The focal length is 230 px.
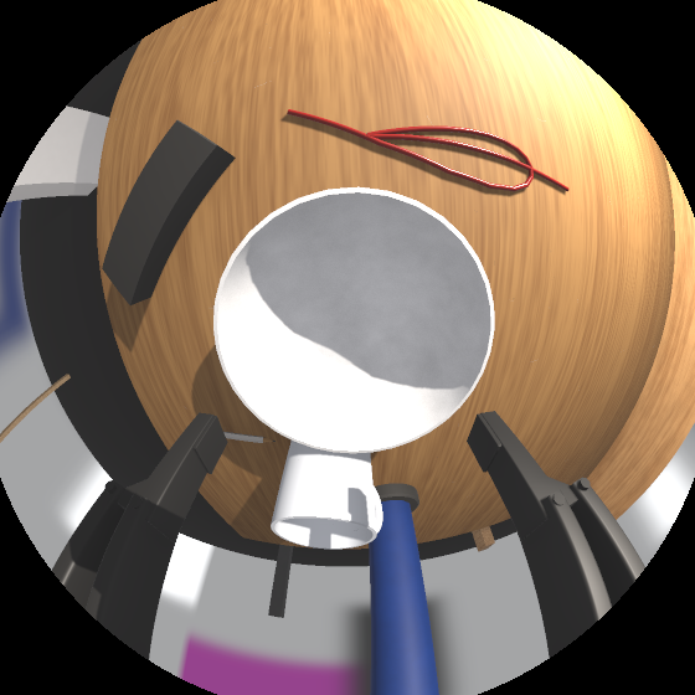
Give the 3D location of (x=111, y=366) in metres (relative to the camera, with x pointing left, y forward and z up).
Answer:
(1.788, 1.083, -0.145)

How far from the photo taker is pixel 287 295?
0.526ft

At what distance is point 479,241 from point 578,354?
218mm

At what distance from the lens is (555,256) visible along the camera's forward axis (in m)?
0.147

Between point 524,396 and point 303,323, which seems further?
point 524,396

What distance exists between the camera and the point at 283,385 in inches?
6.87

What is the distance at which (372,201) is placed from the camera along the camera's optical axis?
103 millimetres

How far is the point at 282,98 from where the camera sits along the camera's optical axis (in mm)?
100

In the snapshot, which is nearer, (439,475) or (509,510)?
(509,510)

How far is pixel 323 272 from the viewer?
15.8 centimetres

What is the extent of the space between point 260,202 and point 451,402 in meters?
0.204

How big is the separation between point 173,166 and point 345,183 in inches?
5.18

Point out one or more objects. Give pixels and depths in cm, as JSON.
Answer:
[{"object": "box", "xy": [161, 209], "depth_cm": 10.8}, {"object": "bowl", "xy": [354, 320], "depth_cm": 17.4}, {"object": "mug", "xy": [327, 497], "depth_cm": 13.7}, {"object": "pencil", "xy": [247, 437], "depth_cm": 22.7}]

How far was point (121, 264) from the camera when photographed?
122mm

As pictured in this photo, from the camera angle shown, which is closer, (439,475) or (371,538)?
(371,538)

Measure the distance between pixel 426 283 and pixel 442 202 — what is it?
6.6cm

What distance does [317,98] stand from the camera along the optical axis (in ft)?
0.334

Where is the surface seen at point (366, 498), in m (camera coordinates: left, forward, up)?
(-0.015, 0.151, -0.116)
